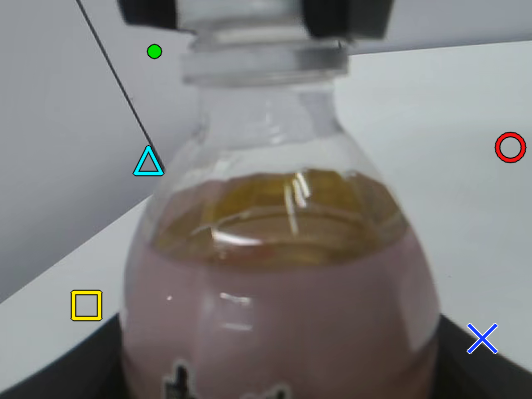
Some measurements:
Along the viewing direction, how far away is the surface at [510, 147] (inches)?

13.8 inches

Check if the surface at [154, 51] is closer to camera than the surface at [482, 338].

no

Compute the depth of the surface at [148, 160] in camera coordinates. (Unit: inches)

23.0 inches

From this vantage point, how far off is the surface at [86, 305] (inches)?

13.8 inches

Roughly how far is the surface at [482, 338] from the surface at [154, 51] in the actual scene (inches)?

20.3 inches

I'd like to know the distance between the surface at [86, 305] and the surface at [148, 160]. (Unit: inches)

10.7 inches

